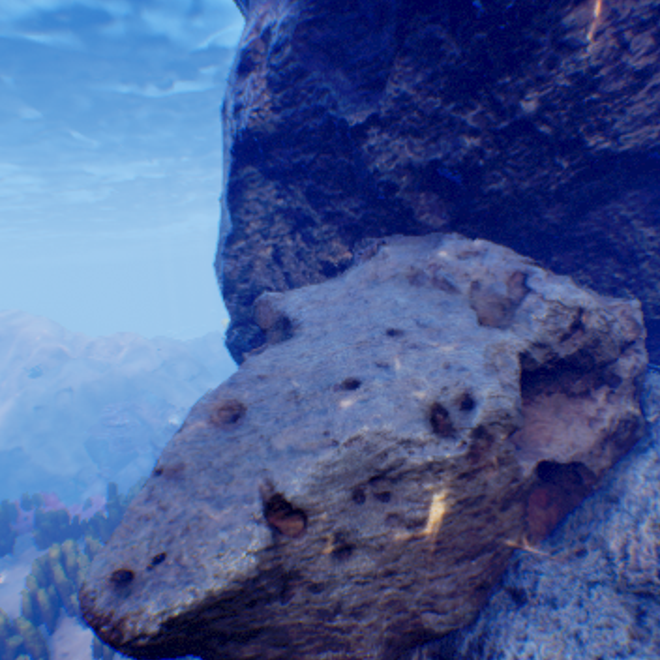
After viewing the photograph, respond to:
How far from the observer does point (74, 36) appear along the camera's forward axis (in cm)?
1689

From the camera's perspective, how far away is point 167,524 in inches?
113

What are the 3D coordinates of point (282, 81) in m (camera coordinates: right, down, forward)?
(-0.35, -1.89, 4.68)

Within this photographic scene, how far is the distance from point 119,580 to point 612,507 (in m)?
2.97

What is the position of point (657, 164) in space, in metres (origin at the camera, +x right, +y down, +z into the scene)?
(2.46, -1.24, 4.42)

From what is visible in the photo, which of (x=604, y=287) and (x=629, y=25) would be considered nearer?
(x=629, y=25)

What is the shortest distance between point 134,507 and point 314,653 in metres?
1.17

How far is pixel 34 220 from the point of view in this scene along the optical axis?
4707 centimetres

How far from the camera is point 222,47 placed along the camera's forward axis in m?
18.5

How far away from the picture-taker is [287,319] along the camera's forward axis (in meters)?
4.10

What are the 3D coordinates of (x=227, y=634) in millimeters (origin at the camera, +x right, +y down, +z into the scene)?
(-478, 1448, 2822)

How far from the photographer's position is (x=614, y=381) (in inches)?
168

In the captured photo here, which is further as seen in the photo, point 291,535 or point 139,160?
point 139,160

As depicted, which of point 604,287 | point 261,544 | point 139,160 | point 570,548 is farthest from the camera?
point 139,160

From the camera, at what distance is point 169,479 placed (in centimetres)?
307

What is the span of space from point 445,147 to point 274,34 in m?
1.64

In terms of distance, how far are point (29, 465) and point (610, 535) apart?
62.8 feet

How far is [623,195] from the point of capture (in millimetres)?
4659

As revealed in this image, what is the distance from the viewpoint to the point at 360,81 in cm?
447

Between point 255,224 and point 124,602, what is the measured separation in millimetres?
3540

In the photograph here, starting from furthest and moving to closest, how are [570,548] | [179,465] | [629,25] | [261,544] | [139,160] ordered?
[139,160]
[629,25]
[570,548]
[179,465]
[261,544]

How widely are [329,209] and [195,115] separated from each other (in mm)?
21943

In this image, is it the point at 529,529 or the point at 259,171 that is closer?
the point at 529,529
